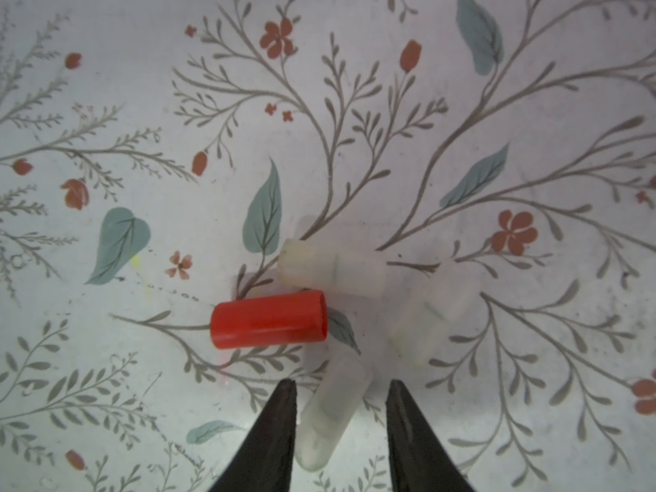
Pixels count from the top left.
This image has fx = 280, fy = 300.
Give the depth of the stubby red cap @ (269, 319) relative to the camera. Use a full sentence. From the viewpoint of this photo, the stubby red cap @ (269, 319) is 9.3 cm away.
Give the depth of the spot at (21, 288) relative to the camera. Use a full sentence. From the viewpoint of this photo, the spot at (21, 288) is 12.0 cm away.
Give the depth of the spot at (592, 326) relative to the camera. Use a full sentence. From the viewpoint of this photo, the spot at (592, 326) is 9.4 cm away.
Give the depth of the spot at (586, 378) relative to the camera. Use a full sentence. From the viewpoint of this photo, the spot at (586, 378) is 9.5 cm away.
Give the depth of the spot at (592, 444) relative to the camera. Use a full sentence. From the viewpoint of this photo, the spot at (592, 444) is 9.7 cm away.
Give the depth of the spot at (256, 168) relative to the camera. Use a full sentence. From the viewpoint of this photo, the spot at (256, 168) is 10.3 cm away.
